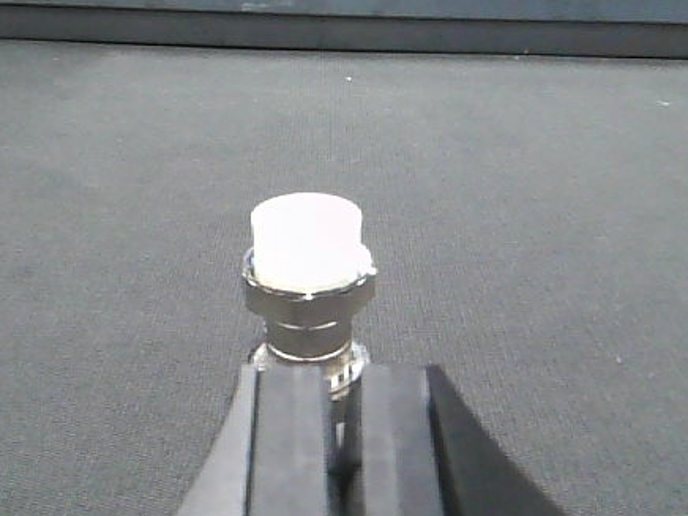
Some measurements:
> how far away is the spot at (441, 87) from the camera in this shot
76.4 centimeters
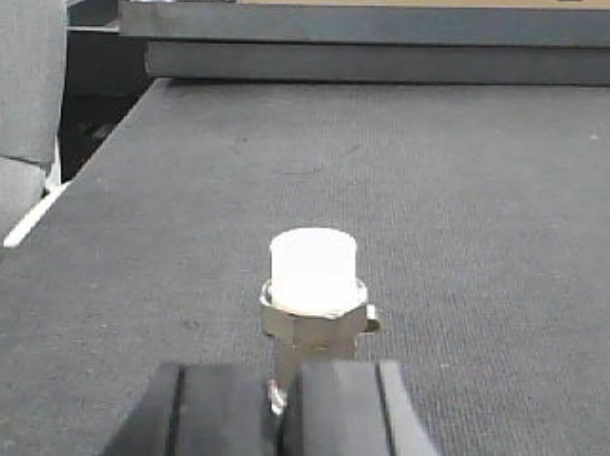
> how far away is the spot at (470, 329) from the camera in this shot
46.9 centimeters
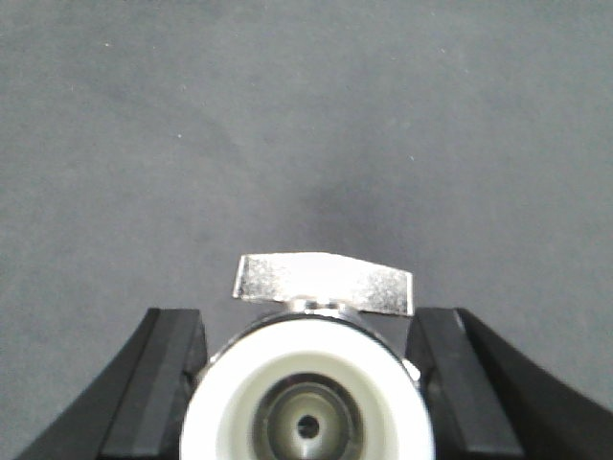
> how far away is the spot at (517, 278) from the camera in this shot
46.6 centimeters
